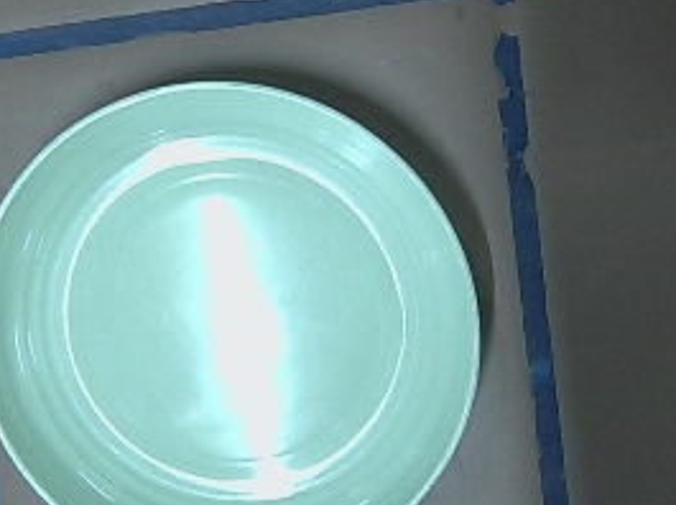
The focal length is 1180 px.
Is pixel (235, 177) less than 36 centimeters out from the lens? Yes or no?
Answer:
no
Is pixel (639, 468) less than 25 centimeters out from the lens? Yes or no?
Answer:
no
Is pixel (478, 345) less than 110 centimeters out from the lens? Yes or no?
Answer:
yes
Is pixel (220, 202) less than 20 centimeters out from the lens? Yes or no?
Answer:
no
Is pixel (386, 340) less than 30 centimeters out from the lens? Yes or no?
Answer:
no
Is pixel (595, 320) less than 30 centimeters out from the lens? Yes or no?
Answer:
no
